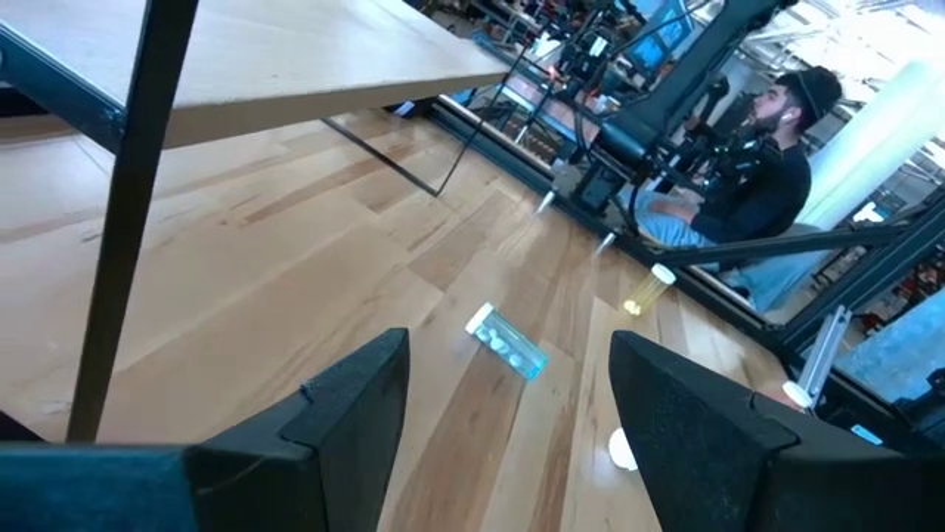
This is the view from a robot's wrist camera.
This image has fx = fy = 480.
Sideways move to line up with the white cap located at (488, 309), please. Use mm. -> 2 mm left
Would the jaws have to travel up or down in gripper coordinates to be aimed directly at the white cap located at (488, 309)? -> down
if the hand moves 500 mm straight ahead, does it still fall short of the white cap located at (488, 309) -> nope
